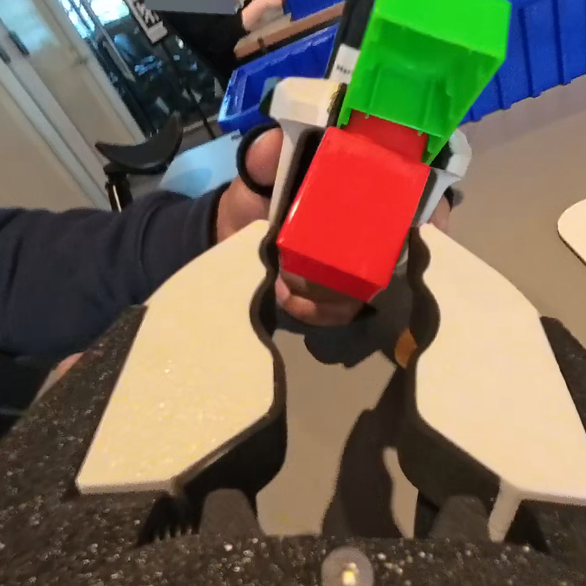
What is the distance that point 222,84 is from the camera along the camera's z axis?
1995mm

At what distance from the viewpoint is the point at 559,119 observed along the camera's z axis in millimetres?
374

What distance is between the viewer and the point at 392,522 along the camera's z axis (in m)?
0.20

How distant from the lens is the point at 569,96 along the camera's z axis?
39.4 centimetres

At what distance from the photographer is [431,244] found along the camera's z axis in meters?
0.11

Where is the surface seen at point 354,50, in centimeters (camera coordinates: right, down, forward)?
(3.7, -13.8, 24.3)

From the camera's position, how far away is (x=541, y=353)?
0.266ft

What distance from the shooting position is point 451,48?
9.9cm

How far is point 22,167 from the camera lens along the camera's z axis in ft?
9.24

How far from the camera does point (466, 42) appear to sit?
0.10m

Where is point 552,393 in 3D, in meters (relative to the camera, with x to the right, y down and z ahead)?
(0.045, 0.016, 0.074)
